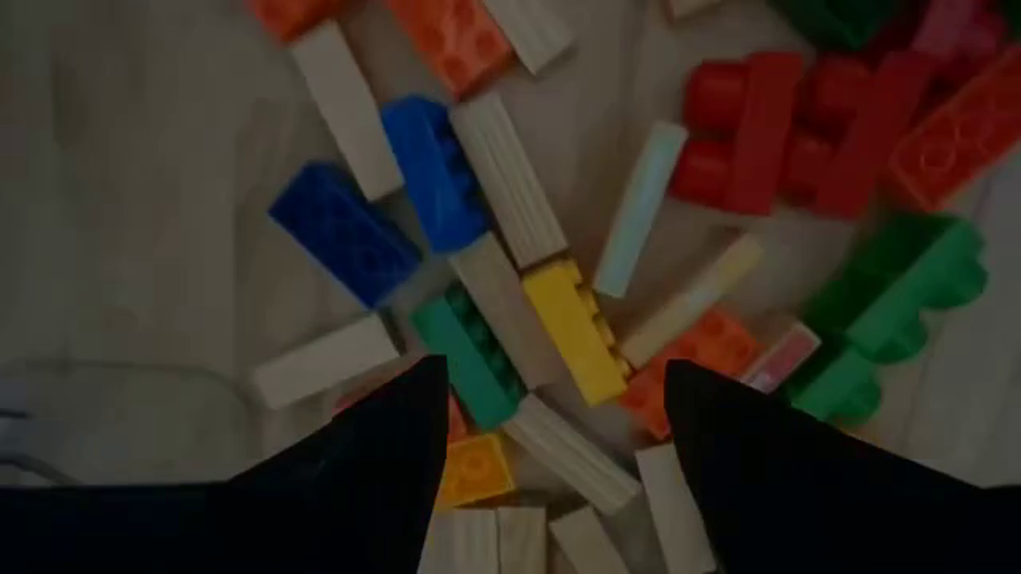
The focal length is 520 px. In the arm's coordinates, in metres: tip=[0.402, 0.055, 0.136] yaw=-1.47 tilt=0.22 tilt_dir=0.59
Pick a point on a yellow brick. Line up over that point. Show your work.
Yellow brick: pixel (565, 305)
Going straight down, the gripper lands at: (564, 294)
Gap right in the image ~ 0.001 m
Gap up in the image ~ -0.004 m
Image right, in the arm's axes = (cos(yaw), sin(yaw)) = (cos(-1.47), sin(-1.47)) = (0.101, -0.995)
Image up, in the arm's axes = (-sin(yaw), cos(yaw)) = (0.995, 0.101)
Move = gap right * image right + gap up * image up = 0.001 * (0.101, -0.995) + (-0.004) * (0.995, 0.101) = (-0.004, -0.001) m
Target = tip + move = (0.402, 0.055) + (-0.004, -0.001) = (0.398, 0.054) m
Distance to move = sqrt((-0.004)**2 + (-0.001)**2) = 0.004 m
Lined up to begin with (within 0.02 m)? 0.004 < 0.02, so yes
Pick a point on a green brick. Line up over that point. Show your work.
Green brick: pixel (452, 327)
Going straight down, the gripper lands at: (564, 294)
Gap right in the image ~ -0.048 m
Gap up in the image ~ -0.017 m
Image right, in the arm's axes = (cos(yaw), sin(yaw)) = (cos(-1.47), sin(-1.47)) = (0.101, -0.995)
Image up, in the arm's axes = (-sin(yaw), cos(yaw)) = (0.995, 0.101)
Move = gap right * image right + gap up * image up = -0.048 * (0.101, -0.995) + (-0.017) * (0.995, 0.101) = (-0.022, 0.046) m
Target = tip + move = (0.402, 0.055) + (-0.022, 0.046) = (0.380, 0.101) m
Distance to move = sqrt((-0.022)**2 + 0.046**2) = 0.051 m
Lined up to begin with (within 0.02 m)? 0.051 >= 0.02, so no
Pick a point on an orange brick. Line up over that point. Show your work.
Orange brick: pixel (476, 480)
Going straight down, the gripper lands at: (564, 294)
Gap right in the image ~ -0.038 m
Gap up in the image ~ -0.092 m
Image right, in the arm's axes = (cos(yaw), sin(yaw)) = (cos(-1.47), sin(-1.47)) = (0.101, -0.995)
Image up, in the arm's axes = (-sin(yaw), cos(yaw)) = (0.995, 0.101)
Move = gap right * image right + gap up * image up = -0.038 * (0.101, -0.995) + (-0.092) * (0.995, 0.101) = (-0.095, 0.029) m
Target = tip + move = (0.402, 0.055) + (-0.095, 0.029) = (0.307, 0.084) m
Distance to move = sqrt((-0.095)**2 + 0.029**2) = 0.099 m
Lined up to begin with (within 0.02 m)? 0.099 >= 0.02, so no
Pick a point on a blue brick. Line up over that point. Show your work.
Blue brick: pixel (359, 246)
Going straight down, the gripper lands at: (564, 294)
Gap right in the image ~ -0.092 m
Gap up in the image ~ 0.017 m
Image right, in the arm's axes = (cos(yaw), sin(yaw)) = (cos(-1.47), sin(-1.47)) = (0.101, -0.995)
Image up, in the arm's axes = (-sin(yaw), cos(yaw)) = (0.995, 0.101)
Move = gap right * image right + gap up * image up = -0.092 * (0.101, -0.995) + 0.017 * (0.995, 0.101) = (0.008, 0.093) m
Target = tip + move = (0.402, 0.055) + (0.008, 0.093) = (0.410, 0.148) m
Distance to move = sqrt(0.008**2 + 0.093**2) = 0.093 m
Lined up to begin with (within 0.02 m)? 0.093 >= 0.02, so no
